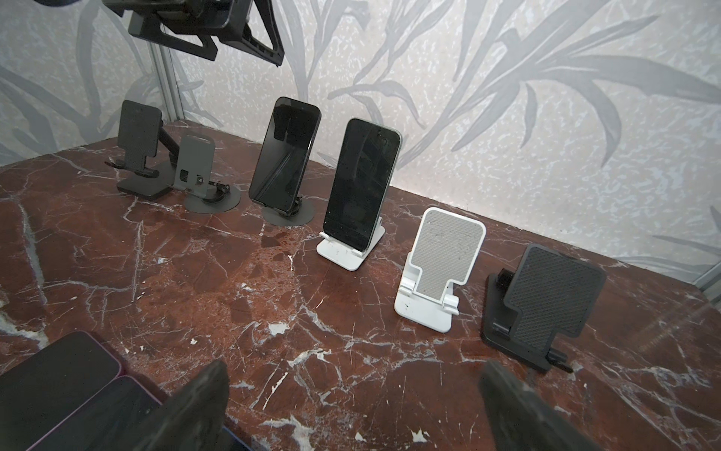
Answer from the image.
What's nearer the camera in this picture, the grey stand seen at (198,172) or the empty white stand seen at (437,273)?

empty white stand

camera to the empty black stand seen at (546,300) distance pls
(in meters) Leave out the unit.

0.254

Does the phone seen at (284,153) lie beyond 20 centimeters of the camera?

yes

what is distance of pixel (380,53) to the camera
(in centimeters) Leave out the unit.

47.4

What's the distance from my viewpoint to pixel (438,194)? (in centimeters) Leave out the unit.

55.6

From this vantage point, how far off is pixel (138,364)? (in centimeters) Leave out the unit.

22.3

